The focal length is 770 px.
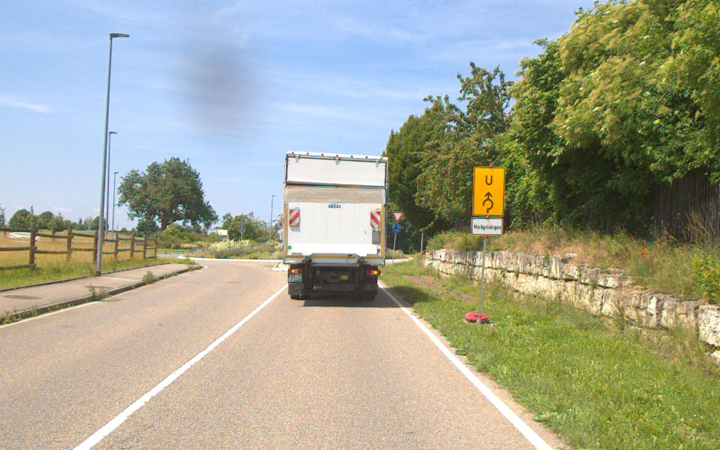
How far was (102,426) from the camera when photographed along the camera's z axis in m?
6.54

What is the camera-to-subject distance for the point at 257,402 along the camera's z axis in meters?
7.61

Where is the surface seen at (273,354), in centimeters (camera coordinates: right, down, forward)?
(-122, 176, 1092)

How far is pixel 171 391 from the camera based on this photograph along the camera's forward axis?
8.15 m

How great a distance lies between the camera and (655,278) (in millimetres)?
13292

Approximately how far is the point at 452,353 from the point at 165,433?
18.8 feet

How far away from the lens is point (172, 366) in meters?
9.62

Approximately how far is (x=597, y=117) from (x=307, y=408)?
10.9 meters

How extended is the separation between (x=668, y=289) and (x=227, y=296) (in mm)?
13100

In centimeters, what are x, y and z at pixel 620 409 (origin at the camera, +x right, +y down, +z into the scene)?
(253, 170, 747)

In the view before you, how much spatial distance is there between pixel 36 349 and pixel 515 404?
6869 millimetres

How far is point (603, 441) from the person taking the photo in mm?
5940

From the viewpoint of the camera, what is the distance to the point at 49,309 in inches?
617

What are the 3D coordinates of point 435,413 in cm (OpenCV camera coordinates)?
(71, 169, 724)

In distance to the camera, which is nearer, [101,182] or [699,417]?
[699,417]

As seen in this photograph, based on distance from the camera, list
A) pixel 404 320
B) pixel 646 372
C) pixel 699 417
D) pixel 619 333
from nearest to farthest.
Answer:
pixel 699 417 → pixel 646 372 → pixel 619 333 → pixel 404 320

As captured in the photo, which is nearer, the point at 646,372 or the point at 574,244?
the point at 646,372

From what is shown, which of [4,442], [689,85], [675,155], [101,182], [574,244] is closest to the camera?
[4,442]

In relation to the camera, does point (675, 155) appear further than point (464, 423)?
Yes

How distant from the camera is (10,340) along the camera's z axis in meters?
11.6

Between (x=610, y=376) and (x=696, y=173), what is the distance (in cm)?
786

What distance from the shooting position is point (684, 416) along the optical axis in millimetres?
7402

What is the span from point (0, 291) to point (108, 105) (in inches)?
429
